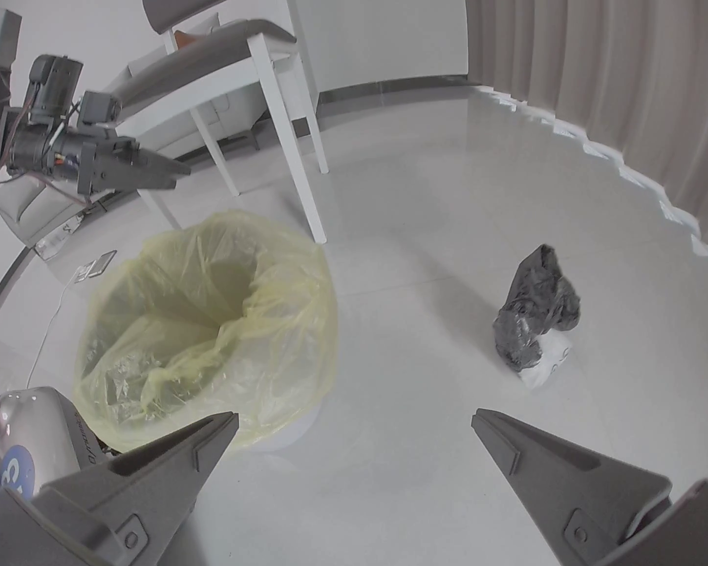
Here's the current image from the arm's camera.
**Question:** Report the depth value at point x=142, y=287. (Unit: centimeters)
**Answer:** About 21.5 cm.

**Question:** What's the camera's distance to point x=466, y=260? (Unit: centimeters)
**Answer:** About 47.1 cm.

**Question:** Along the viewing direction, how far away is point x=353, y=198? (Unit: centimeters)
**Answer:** About 68.2 cm.

